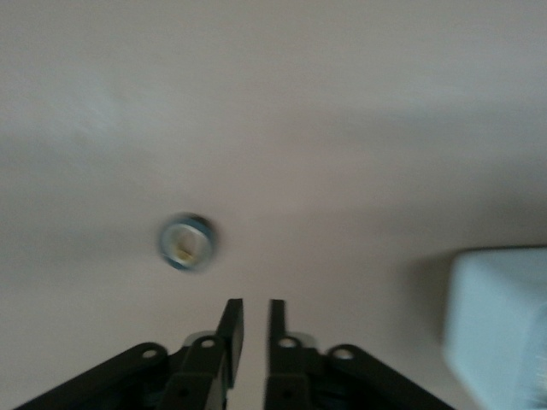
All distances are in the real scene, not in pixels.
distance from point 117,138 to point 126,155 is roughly 16 mm
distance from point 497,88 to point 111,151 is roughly 371 mm
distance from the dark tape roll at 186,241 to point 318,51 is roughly 220 mm
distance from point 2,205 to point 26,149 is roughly 62 mm
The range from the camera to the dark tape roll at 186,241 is 334 mm.
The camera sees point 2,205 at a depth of 317 mm.
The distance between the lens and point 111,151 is 310 mm.
